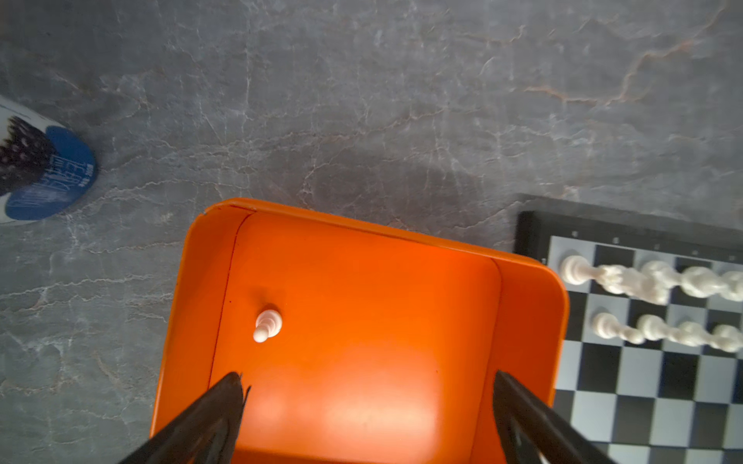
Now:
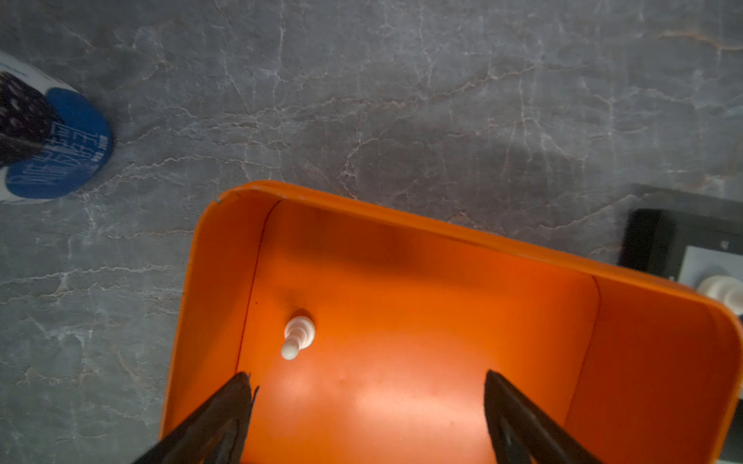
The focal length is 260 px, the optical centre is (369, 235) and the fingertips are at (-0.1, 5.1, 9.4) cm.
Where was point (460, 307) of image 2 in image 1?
[400, 293]
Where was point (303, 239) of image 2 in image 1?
[270, 245]
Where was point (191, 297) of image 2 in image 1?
[180, 299]
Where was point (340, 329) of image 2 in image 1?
[302, 318]
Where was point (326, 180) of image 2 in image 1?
[288, 197]
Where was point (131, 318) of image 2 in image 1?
[112, 325]
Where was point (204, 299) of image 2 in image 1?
[191, 300]
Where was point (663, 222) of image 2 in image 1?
[534, 219]
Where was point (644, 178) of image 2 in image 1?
[525, 189]
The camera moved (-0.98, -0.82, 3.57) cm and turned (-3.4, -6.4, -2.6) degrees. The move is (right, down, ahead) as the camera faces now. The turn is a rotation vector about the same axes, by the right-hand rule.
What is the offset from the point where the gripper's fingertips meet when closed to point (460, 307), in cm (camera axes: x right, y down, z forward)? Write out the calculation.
Same point in image 1: (400, 293)
Lens distortion: small
With the camera's turn undone = (400, 293) rotated by (3.4, 6.4, 2.6) degrees = (427, 280)
Shift in x = 427 - 460 = -33 px
Pixels from centre = 427 - 369 = 58 px
Depth = (focal length * move right - pixels from centre * move ahead) / shift = (260 * (-0.98) - 58 * 3.57) / (-33) = (-254.8 - 207.06) / (-33) = -461.86 / (-33) = 14.0 cm
Right of the camera ~ 4.9 cm
Down from the camera ~ 3.6 cm
Offset = (right, down, depth) - fingertips = (4.9, 3.6, 14.0) - (-0.1, 5.1, 9.4) = (5.0, -1.5, 4.6) cm
Would the fingertips close on that exact spot? no
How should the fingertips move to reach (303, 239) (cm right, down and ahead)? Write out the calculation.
Same point in image 1: (270, 245)
Lens distortion: small, but non-square pixels can throw off triangulation
Estimated depth ~ 13.6 cm
Right of the camera = (x - centre x) * depth / focal length = (303 - 369) * 13.6 / 260 = -3.5 cm
Down from the camera = (y - centre y) * depth / focal length = (239 - 235) * 13.6 / 260 = 0.2 cm
Offset = (right, down, depth) - fingertips = (-3.5, 0.2, 13.6) - (-0.1, 5.1, 9.4) = (-3.4, -4.9, 4.2) cm
Would the fingertips close on that exact spot? no
